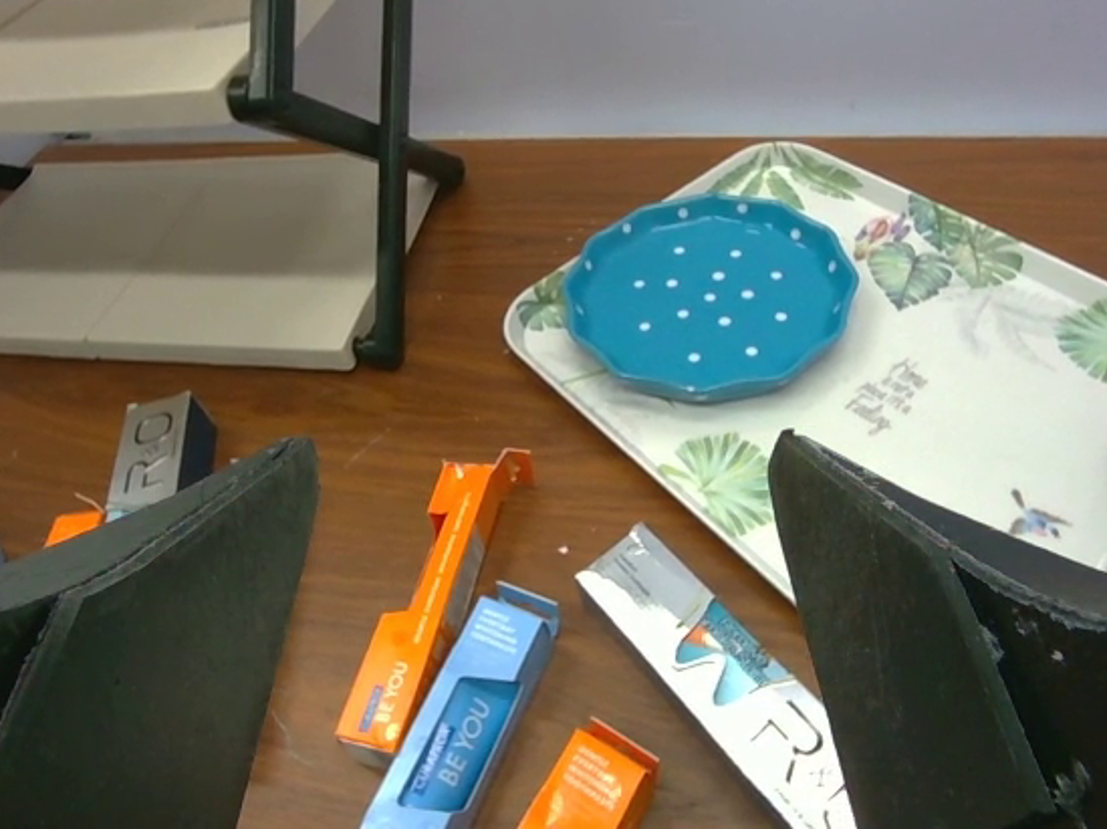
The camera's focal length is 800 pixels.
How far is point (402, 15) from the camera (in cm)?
54.7
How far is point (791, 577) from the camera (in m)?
0.138
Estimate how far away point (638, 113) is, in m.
0.741
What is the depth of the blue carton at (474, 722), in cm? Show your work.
Actual size ≈ 4.4 cm
Opposite edges: (426, 698), (507, 739)
Apparent size = √((507 - 426)² + (739 - 698)²) = 91 px
Depth = focal length × actual size / apparent size = 800 × 4.4 / 91 = 38.7 cm
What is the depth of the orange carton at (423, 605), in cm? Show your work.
Actual size ≈ 16.1 cm
Opposite edges: (352, 752), (491, 465)
Apparent size = √((491 - 352)² + (752 - 465)²) = 319 px
Depth = focal length × actual size / apparent size = 800 × 16.1 / 319 = 40.4 cm
